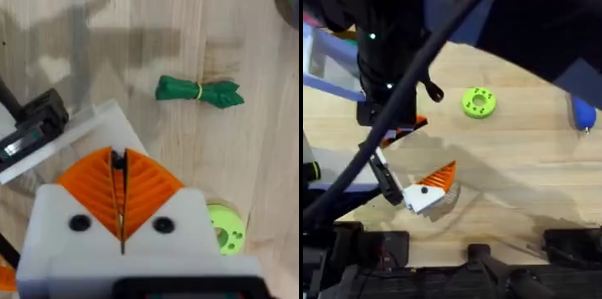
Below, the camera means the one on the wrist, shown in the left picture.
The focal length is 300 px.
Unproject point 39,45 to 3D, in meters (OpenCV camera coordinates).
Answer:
(-0.125, -0.119, 0.332)

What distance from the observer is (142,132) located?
1.277 ft

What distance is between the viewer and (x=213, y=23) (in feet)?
1.191

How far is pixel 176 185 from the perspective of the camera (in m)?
0.168

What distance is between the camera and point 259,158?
1.424 feet

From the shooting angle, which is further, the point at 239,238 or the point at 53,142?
the point at 239,238

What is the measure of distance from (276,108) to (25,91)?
31.8cm

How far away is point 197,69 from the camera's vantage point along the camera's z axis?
37.7cm

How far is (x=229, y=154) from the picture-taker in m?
0.423

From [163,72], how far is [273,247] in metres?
0.321

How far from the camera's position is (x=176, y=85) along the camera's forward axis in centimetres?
35.4

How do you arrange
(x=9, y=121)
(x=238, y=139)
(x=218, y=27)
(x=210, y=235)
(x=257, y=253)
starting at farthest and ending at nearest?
1. (x=257, y=253)
2. (x=238, y=139)
3. (x=218, y=27)
4. (x=9, y=121)
5. (x=210, y=235)

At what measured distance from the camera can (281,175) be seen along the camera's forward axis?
17.68 inches

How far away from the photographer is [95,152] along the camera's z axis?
0.633ft

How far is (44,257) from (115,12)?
294 mm

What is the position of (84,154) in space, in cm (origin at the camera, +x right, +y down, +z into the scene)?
(-4.3, 0.3, 19.4)

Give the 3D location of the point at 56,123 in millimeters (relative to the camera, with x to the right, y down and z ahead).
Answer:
(-54, -15, 172)

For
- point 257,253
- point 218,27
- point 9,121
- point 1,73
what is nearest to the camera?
point 9,121

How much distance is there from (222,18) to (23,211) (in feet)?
1.143

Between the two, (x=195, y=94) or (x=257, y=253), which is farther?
(x=257, y=253)

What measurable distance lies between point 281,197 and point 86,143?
362mm

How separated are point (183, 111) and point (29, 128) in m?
0.252

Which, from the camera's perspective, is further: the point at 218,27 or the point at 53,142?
the point at 218,27
